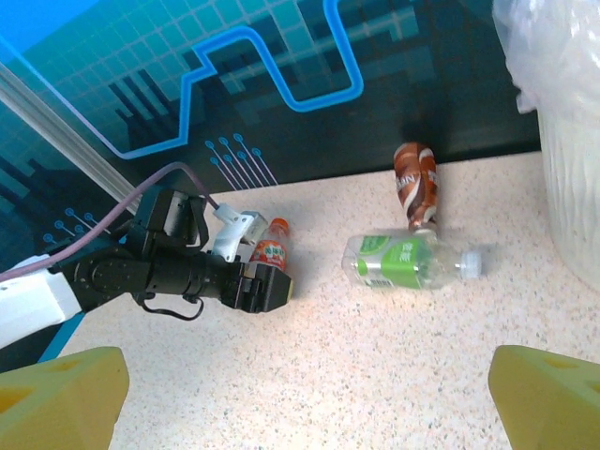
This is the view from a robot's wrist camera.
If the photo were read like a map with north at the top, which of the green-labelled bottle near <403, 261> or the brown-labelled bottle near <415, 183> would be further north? the brown-labelled bottle
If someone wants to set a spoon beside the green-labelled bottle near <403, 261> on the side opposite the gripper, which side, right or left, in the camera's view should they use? right
